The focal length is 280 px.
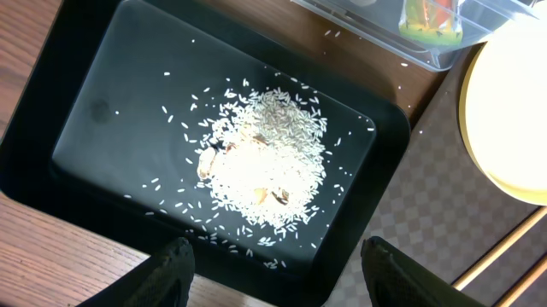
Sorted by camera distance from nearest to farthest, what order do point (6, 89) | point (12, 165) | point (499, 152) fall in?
point (12, 165), point (6, 89), point (499, 152)

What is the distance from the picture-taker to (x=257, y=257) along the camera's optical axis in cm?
25.8

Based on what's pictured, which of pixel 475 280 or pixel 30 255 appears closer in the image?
pixel 30 255

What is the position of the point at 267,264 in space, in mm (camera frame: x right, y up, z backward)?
(-8, -104, -259)

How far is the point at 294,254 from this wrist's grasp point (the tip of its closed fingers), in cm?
17.7

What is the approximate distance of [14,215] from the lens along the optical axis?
0.24 meters

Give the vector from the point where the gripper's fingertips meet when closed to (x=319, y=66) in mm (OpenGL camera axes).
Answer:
(35, 101, -118)

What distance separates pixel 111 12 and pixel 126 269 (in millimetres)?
223

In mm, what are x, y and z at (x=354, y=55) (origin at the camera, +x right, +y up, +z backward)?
(71, 88, -249)

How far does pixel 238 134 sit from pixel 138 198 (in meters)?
0.10

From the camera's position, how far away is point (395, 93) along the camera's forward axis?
25.6 cm

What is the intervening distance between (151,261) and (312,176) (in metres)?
0.19

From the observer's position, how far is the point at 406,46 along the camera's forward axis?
0.25 m

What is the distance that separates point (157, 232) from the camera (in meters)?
0.24

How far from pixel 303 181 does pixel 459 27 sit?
0.18m

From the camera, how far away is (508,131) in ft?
0.87

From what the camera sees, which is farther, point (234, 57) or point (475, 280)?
point (475, 280)

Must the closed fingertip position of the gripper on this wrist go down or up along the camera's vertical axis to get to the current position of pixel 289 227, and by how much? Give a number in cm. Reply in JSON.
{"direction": "down", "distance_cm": 3.4}

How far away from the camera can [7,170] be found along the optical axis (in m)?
0.20

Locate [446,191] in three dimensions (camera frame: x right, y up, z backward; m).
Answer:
(0.166, -0.036, -0.268)

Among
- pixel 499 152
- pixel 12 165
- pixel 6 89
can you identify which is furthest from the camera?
pixel 499 152

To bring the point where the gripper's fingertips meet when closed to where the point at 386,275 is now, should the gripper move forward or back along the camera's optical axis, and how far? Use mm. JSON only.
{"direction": "back", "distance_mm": 23}

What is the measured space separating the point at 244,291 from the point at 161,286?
0.555 feet

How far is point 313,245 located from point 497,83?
0.23m

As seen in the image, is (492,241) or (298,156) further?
(492,241)

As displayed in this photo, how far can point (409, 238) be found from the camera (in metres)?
0.27

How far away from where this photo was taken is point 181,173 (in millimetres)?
243
